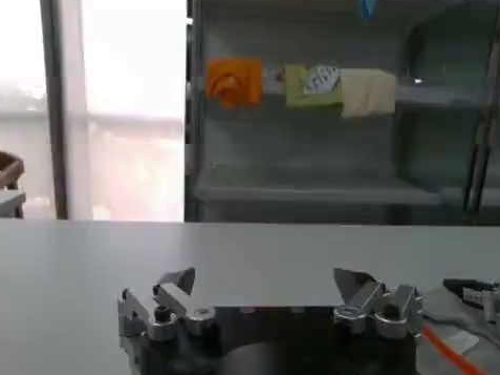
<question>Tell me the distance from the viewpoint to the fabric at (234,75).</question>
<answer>110.9 centimetres</answer>
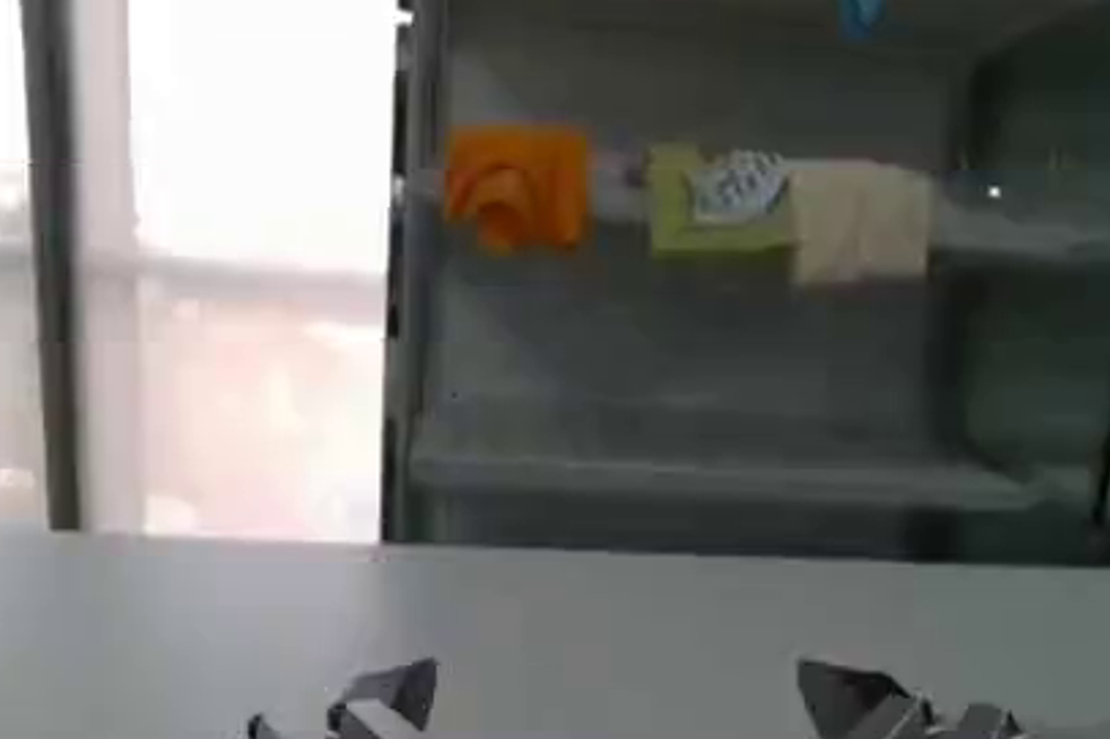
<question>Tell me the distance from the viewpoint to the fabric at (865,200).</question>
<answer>118.8 centimetres</answer>
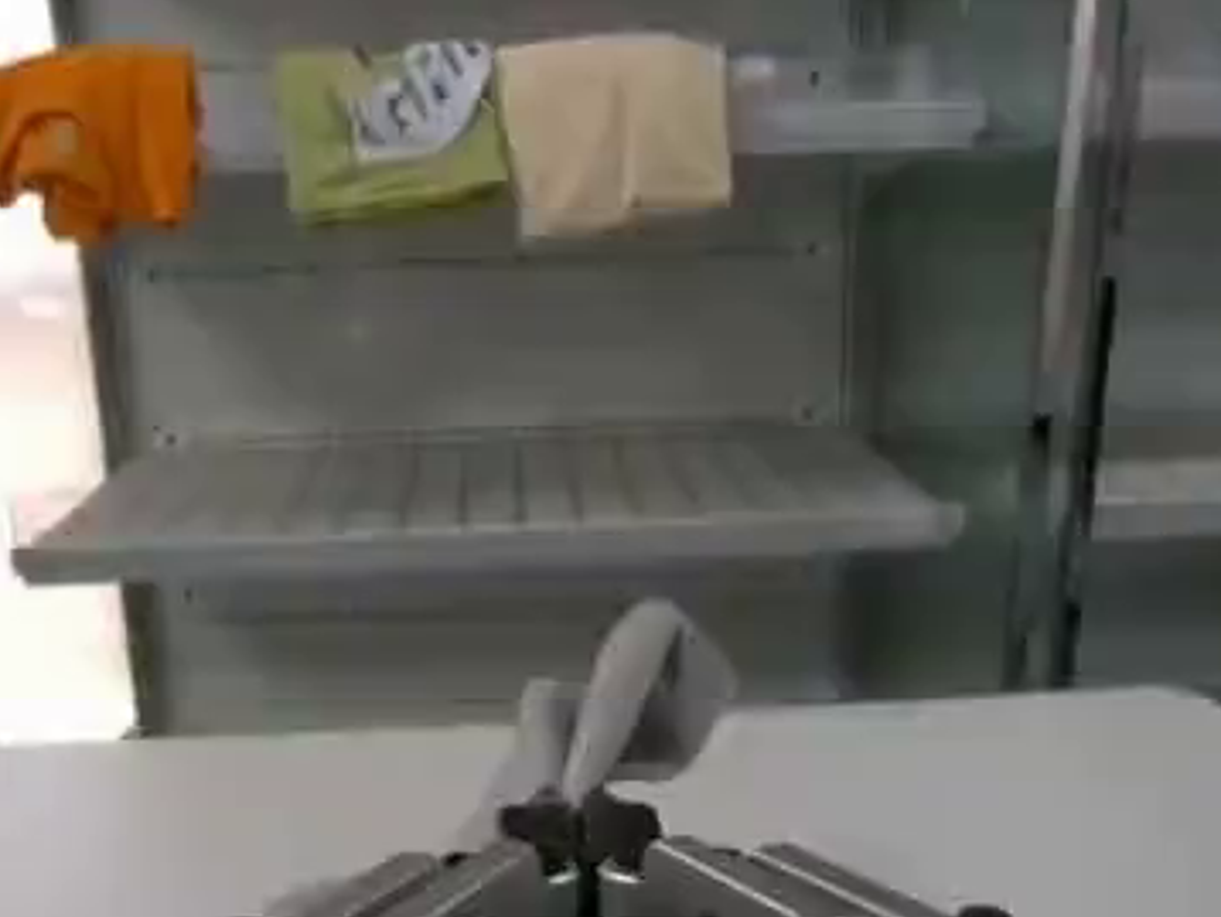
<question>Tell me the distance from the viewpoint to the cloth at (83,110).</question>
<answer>93.3 centimetres</answer>
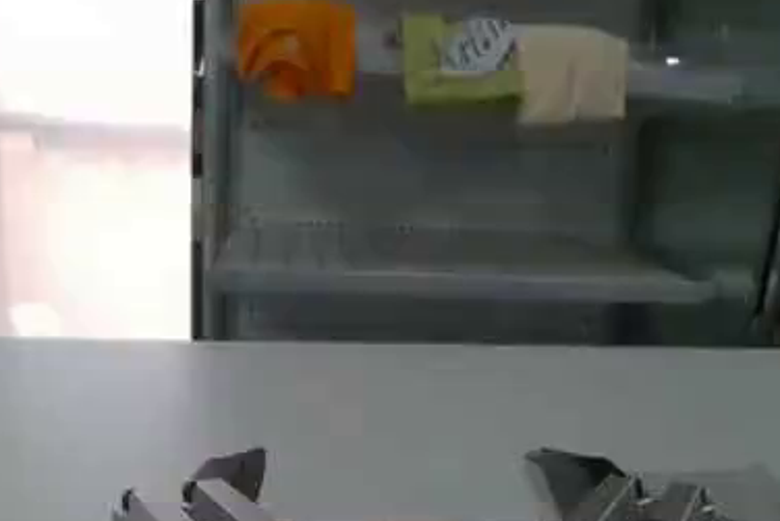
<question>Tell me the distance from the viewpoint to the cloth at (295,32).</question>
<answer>104.8 centimetres</answer>
